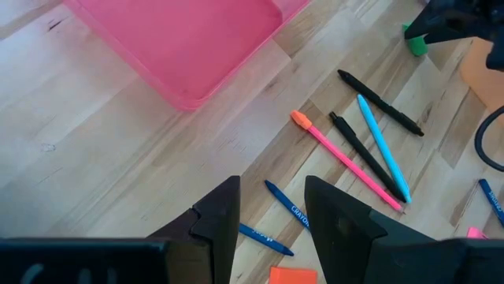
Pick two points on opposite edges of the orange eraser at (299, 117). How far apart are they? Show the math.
Physical span ≈ 2.5 cm
Opposite edges: (292, 111), (309, 127)
Span in the image = √((309 - 292)² + (127 - 111)²) = 23 px
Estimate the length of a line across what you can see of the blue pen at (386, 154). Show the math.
Physical span ≈ 14.8 cm
Opposite edges: (357, 95), (410, 202)
Span in the image = √((410 - 357)² + (202 - 95)²) = 119 px
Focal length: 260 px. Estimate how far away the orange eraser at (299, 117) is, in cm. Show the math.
Distance from the camera = focal length · physical span / span in the image = 260 · 2.5 / 23 = 28.3 cm
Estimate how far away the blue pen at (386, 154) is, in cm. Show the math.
Distance from the camera = focal length · physical span / span in the image = 260 · 14.8 / 119 = 32.3 cm
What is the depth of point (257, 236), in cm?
25.0
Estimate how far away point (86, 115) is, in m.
0.219
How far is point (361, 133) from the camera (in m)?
0.307
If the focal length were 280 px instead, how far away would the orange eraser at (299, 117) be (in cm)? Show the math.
Distance from the camera = focal length · physical span / span in the image = 280 · 2.5 / 23 = 30.4 cm
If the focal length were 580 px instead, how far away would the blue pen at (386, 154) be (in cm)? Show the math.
Distance from the camera = focal length · physical span / span in the image = 580 · 14.8 / 119 = 72.1 cm
